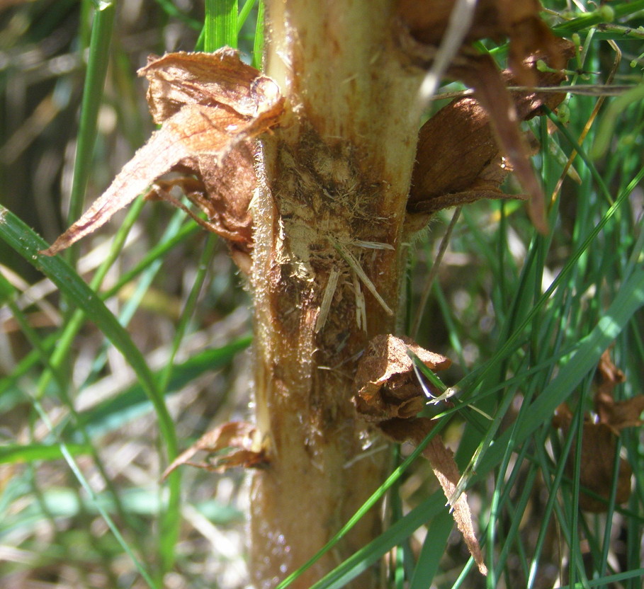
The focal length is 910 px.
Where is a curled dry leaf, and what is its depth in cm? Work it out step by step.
Position in the image: (197, 141)
Edge pixels: (54, 253), (252, 69)
Size in the image = sqrt((252 - 54)**2 + (253 - 69)**2) = 270 px
Actual size ~ 2.1 cm
Depth = focal length * actual size / size in the image = 910 * 2.1 / 270 = 7.1 cm
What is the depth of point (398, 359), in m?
0.07
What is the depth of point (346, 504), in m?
0.08
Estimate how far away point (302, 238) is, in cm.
7.3
